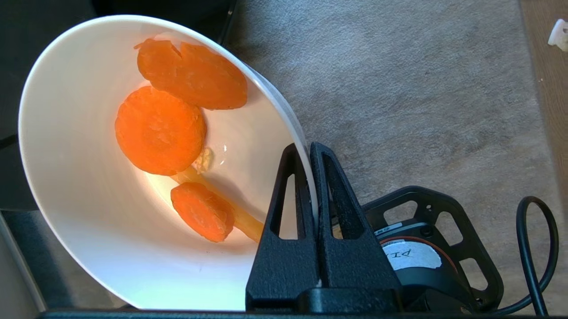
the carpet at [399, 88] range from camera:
757 millimeters
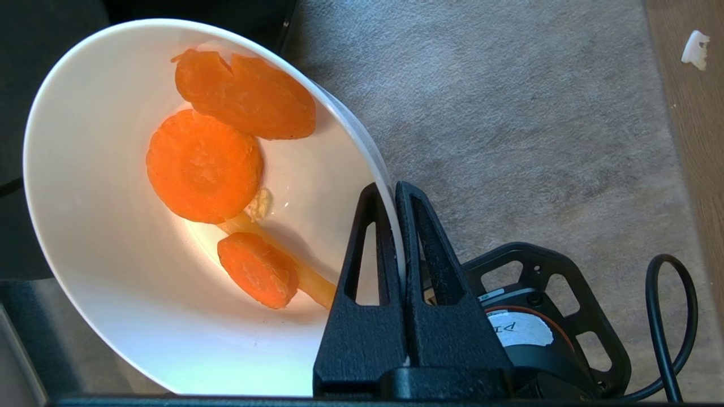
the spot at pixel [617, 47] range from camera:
708 millimeters
